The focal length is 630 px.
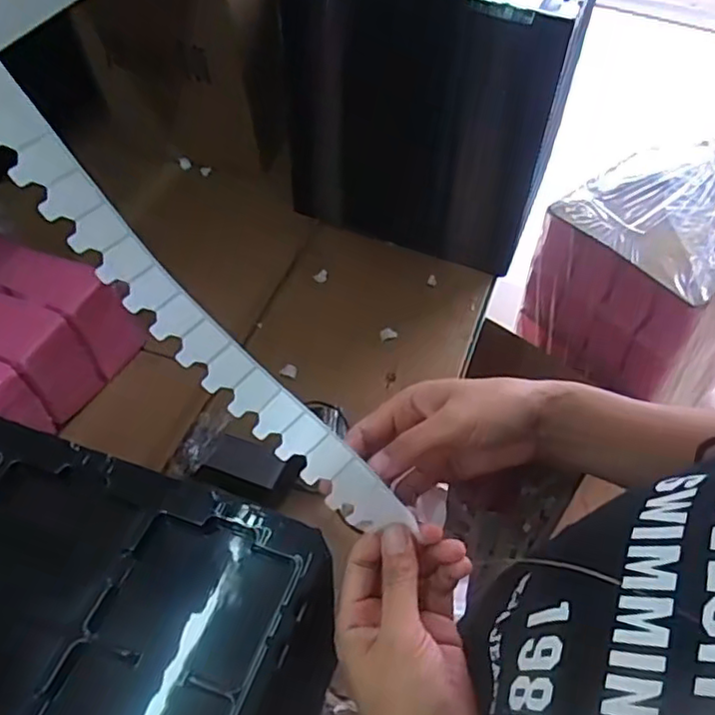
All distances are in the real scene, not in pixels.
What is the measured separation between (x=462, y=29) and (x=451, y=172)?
225 mm

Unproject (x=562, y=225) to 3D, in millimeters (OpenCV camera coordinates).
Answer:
(345, -221, 1021)

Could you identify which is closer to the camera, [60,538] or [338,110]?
[60,538]

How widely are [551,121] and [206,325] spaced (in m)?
0.652

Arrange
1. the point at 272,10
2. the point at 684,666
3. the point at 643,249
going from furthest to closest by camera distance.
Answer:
the point at 643,249 → the point at 272,10 → the point at 684,666

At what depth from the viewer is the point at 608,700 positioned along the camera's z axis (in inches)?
9.60

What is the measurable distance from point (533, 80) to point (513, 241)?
275mm

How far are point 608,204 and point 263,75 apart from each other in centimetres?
58.4

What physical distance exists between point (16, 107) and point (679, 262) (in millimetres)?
899

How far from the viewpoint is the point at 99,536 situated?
419mm

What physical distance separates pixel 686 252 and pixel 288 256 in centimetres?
62.2

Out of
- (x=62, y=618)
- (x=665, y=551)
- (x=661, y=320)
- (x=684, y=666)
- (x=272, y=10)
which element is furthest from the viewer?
(x=661, y=320)

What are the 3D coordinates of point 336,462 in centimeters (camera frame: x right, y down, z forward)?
(-1.0, 5.8, 35.1)

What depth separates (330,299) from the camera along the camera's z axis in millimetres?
956

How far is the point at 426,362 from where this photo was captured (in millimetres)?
949

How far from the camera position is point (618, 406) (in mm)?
419

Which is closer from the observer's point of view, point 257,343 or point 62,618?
point 62,618

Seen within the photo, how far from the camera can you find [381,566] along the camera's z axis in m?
0.371

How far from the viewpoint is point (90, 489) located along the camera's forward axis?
0.430 meters

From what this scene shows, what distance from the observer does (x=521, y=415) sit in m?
0.397

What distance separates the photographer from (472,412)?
39.3 cm

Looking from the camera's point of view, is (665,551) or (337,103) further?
(337,103)

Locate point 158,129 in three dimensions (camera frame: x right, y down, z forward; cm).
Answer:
(-31.3, -36.5, 104.9)
